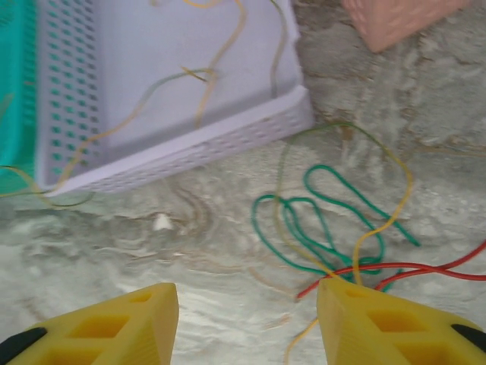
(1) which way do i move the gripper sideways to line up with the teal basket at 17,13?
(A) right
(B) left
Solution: B
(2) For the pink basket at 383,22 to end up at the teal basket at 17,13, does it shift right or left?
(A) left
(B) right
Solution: A
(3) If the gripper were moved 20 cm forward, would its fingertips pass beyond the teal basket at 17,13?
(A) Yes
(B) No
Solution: B
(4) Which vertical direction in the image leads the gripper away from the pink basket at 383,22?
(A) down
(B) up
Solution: A
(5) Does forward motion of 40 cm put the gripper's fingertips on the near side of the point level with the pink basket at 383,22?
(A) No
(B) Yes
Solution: A
